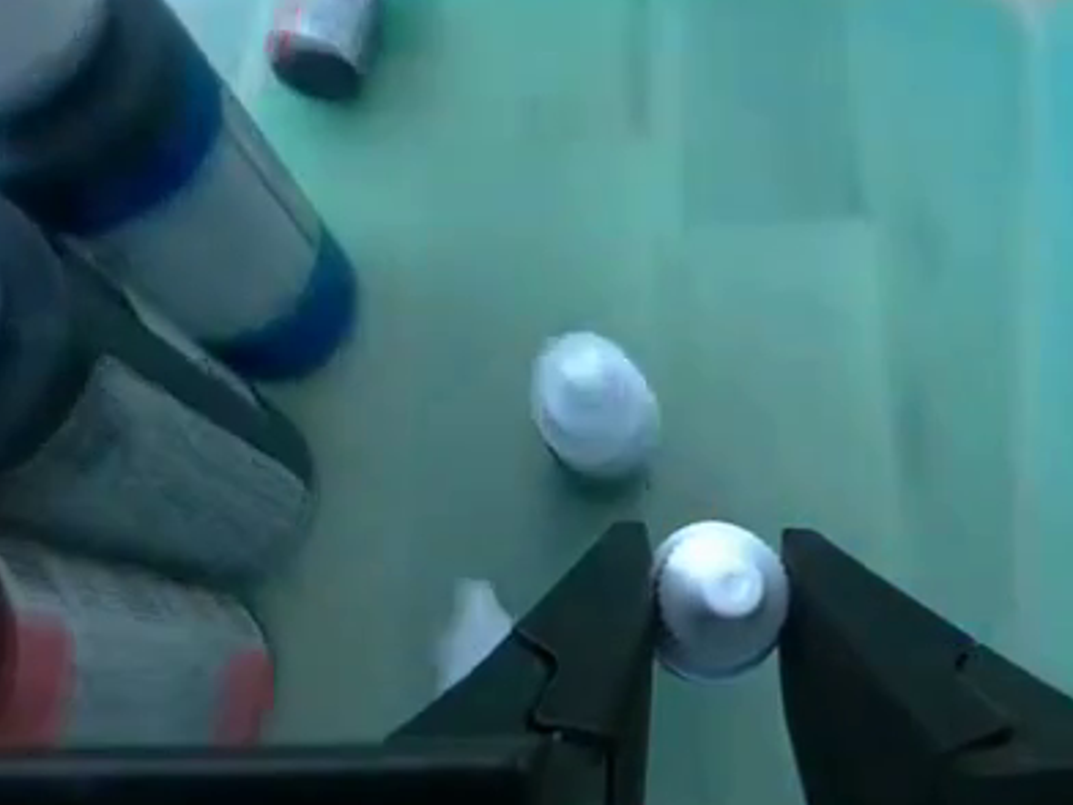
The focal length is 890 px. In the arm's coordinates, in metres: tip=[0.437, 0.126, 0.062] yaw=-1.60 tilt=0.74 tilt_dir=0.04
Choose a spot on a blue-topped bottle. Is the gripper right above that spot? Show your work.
Blue-topped bottle: at (4, 31)
Spot straight below the gripper: (733, 578)
Error right in the image ≈ -0.074 m
Error up in the image ≈ 0.049 m
Image right, in the arm's axes = (cos(yaw), sin(yaw)) = (cos(-1.60), sin(-1.60)) = (-0.029, -1.000)
Image up, in the arm's axes = (-sin(yaw), cos(yaw)) = (1.000, -0.029)
Move = error right × image right + error up × image up = -0.074 × (-0.029, -1.000) + 0.049 × (1.000, -0.029) = (0.051, 0.073) m
New position = tip + move = (0.437, 0.126) + (0.051, 0.073) = (0.488, 0.199) m
Length of the move = √(0.051² + 0.073²) = 0.089 m
Lined up (within 0.02 m)? 0.089 ≥ 0.02, so no
